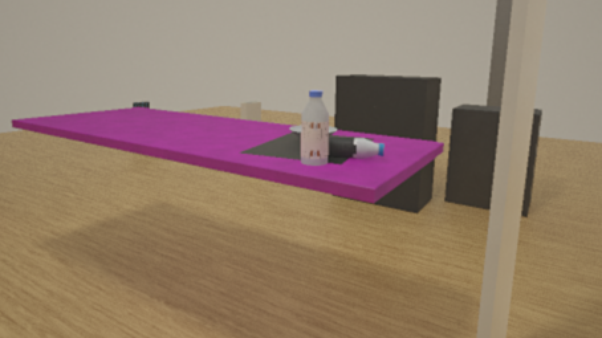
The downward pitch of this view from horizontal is 15 deg.
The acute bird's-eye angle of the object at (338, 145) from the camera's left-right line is 10 deg.
